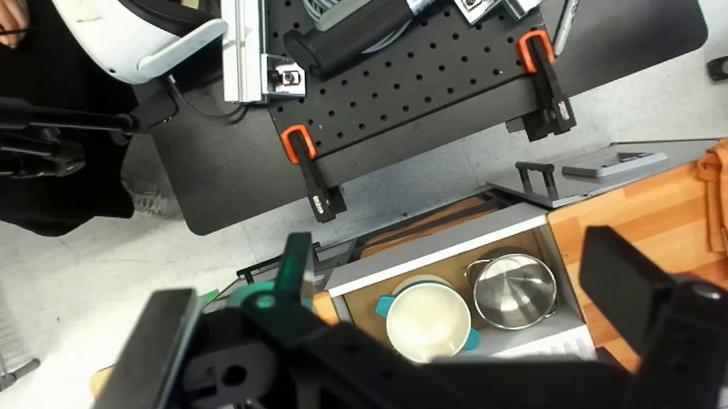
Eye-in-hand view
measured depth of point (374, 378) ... 0.3 feet.
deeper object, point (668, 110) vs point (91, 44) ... Point (668, 110).
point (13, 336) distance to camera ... 4.6 feet.
